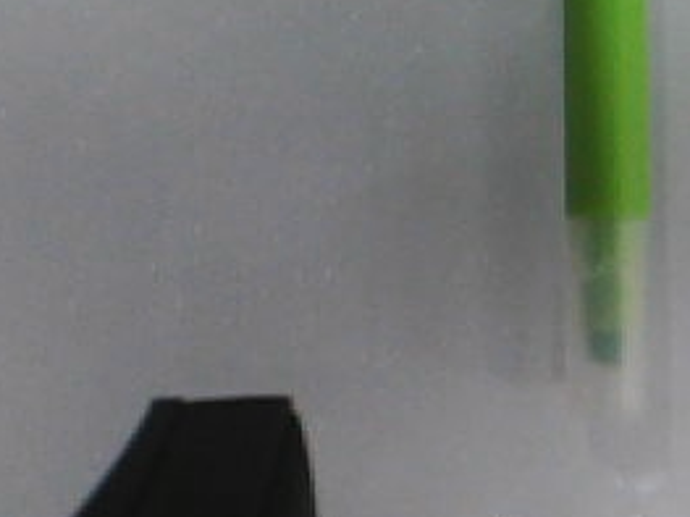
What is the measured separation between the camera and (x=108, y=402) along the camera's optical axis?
0.254 meters

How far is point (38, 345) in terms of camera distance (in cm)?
25.6

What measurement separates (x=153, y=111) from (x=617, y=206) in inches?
3.56

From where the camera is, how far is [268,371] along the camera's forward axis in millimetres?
249

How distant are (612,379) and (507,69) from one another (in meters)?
0.062

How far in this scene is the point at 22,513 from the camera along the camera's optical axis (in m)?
0.256

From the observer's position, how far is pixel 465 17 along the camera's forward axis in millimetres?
244

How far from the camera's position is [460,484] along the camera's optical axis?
24.3cm

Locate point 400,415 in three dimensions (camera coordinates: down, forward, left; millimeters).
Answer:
(29, 245, -10)

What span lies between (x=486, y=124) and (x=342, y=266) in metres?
0.038

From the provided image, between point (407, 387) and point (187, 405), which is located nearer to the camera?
point (187, 405)

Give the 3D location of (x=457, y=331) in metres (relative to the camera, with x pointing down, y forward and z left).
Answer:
(0.014, 0.244, -0.021)

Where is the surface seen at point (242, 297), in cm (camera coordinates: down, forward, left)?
(0.7, 25.0, 1.9)

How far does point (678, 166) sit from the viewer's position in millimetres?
237

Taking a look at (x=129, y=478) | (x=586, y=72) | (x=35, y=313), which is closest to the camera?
(x=129, y=478)

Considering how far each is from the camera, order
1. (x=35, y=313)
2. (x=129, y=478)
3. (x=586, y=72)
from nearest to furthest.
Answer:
1. (x=129, y=478)
2. (x=586, y=72)
3. (x=35, y=313)

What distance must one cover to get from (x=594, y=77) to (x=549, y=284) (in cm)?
4.0

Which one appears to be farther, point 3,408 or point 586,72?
point 3,408

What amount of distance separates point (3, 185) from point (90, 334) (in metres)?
0.033

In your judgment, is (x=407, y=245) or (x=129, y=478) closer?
(x=129, y=478)

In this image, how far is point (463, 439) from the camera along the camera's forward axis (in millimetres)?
243

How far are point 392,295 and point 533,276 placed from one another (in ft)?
0.088

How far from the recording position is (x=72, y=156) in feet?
0.839
